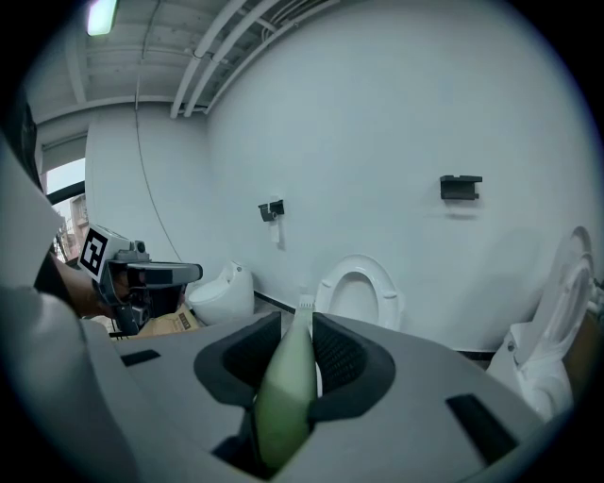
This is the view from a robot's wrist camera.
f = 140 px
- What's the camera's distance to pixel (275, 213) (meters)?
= 1.041
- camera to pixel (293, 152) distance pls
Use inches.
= 34.0
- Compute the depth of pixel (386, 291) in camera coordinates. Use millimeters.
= 443
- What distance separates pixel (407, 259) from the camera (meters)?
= 0.651
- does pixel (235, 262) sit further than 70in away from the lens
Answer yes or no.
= no
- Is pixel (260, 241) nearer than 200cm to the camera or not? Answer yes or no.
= yes
